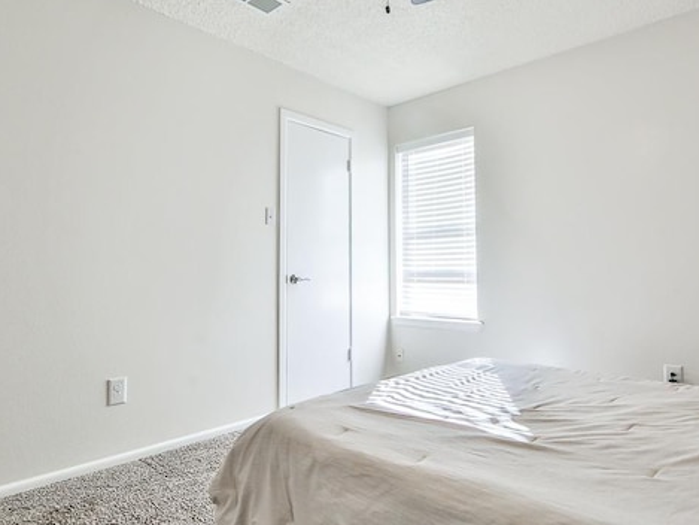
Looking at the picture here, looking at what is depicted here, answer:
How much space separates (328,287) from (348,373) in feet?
2.40

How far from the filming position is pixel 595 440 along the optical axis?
130cm

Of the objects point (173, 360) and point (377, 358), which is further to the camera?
point (377, 358)

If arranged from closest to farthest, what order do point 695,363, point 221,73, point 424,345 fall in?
point 695,363 → point 221,73 → point 424,345

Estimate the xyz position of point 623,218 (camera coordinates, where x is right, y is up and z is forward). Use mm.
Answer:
(1733, 278, 2814)

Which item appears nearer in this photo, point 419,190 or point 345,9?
point 345,9

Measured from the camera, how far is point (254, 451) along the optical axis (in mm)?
1602

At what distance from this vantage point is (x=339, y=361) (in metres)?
3.73

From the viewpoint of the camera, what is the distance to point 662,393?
1.77m

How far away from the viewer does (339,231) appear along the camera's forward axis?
376 centimetres

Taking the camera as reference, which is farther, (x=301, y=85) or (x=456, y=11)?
(x=301, y=85)

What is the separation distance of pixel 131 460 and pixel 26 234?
1.28 metres

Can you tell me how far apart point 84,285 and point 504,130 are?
2904 millimetres

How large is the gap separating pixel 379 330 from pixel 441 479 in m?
2.99

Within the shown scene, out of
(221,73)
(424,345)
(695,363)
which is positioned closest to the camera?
(695,363)

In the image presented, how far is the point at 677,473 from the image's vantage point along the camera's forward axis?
3.53 feet

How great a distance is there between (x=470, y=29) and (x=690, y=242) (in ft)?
5.98

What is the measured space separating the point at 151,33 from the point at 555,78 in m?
2.61

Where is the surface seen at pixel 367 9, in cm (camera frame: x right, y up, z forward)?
(11, 146, 263)

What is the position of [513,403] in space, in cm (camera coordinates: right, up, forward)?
(61, -52, 169)

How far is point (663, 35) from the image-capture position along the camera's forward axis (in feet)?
8.66

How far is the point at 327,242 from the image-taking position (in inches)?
144

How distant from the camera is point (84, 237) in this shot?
8.10 ft
